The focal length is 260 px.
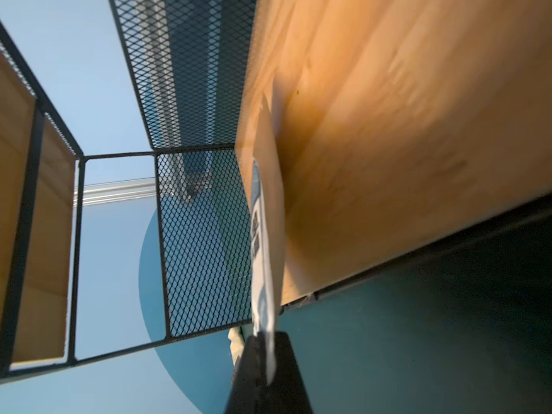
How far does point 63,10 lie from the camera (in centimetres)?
30.0

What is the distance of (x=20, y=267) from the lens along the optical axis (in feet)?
0.418

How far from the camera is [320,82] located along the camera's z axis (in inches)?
4.11

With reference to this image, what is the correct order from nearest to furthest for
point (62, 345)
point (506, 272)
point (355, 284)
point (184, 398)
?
point (506, 272) → point (355, 284) → point (62, 345) → point (184, 398)

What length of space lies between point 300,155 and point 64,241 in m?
0.177

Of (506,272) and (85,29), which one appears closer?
(506,272)

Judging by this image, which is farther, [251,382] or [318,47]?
[318,47]

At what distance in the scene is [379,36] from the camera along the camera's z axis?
7.4 centimetres

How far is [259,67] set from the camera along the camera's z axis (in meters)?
0.165

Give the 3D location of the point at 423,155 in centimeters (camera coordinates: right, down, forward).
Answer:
(3.7, -1.2, 6.9)

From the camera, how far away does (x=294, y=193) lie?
0.140 m

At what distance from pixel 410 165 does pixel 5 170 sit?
0.620 feet

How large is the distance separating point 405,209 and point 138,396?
645mm

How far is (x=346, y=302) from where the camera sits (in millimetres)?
131

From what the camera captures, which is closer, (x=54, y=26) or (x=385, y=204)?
(x=385, y=204)

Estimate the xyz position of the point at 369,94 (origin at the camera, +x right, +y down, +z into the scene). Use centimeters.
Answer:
(2.8, -3.2, 8.1)

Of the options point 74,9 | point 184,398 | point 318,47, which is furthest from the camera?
point 184,398

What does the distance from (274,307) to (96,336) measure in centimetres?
62.7

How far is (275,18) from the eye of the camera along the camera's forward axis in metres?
0.134

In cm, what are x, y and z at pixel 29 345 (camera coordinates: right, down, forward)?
(-13.1, 6.8, 12.7)

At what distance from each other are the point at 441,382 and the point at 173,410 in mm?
602

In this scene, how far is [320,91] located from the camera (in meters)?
0.105

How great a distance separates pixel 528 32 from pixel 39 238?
216mm
